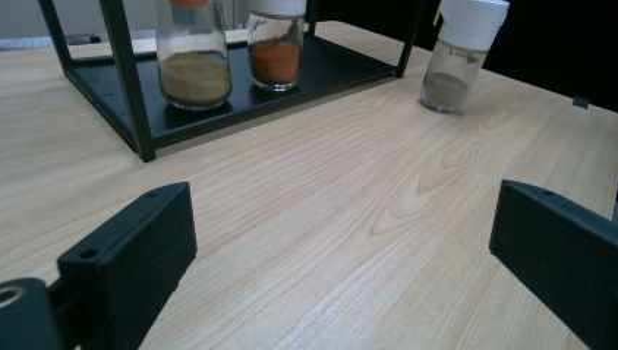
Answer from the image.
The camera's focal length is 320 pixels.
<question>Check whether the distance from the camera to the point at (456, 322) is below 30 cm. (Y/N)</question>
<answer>Y</answer>
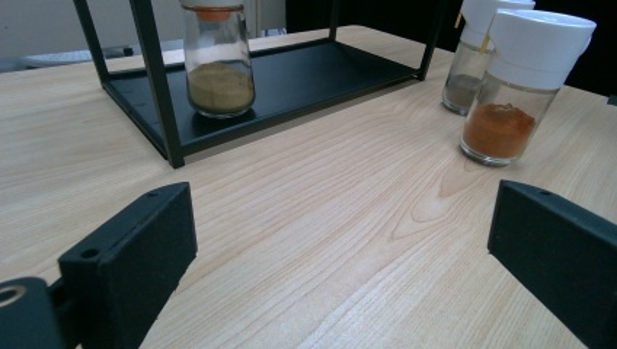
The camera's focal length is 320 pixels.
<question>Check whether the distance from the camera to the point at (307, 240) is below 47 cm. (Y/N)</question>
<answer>Y</answer>
